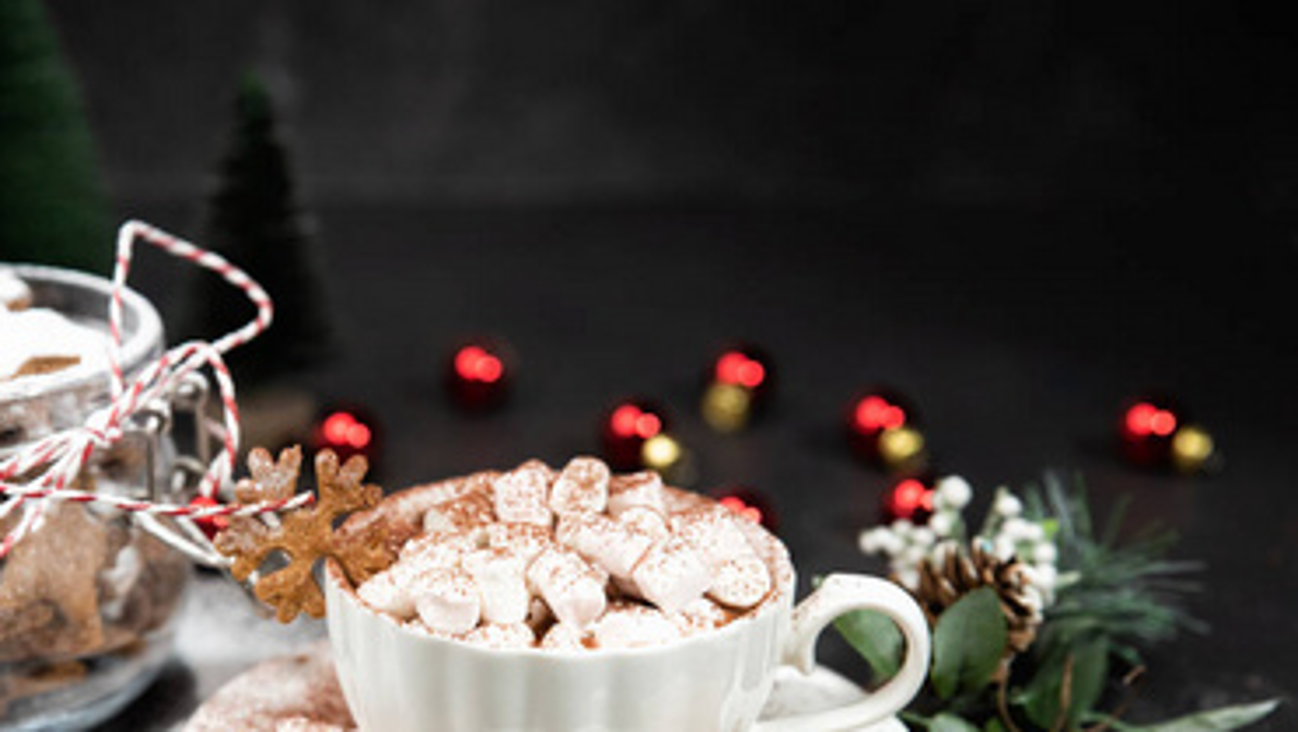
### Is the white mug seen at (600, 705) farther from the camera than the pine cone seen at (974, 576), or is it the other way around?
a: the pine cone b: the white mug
a

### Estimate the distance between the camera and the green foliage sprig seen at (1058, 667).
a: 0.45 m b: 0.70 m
b

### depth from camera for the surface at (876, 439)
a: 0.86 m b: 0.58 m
a

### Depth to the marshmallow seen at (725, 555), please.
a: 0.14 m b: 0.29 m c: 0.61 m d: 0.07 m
c

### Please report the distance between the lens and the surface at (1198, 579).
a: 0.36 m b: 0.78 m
b

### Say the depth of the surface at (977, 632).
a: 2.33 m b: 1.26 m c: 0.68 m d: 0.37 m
c

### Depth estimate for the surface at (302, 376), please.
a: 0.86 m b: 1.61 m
a

